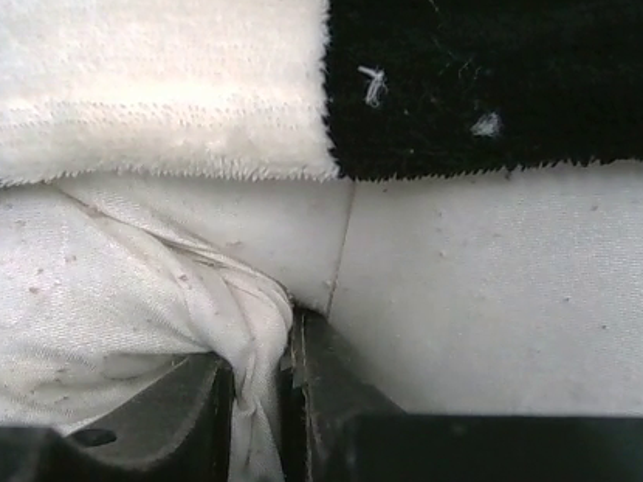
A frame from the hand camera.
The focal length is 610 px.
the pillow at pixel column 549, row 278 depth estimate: 10cm
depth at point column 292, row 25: 10cm
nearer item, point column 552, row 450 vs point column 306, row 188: Point column 552, row 450
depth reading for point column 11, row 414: 11cm
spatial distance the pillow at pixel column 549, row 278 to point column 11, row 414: 10cm
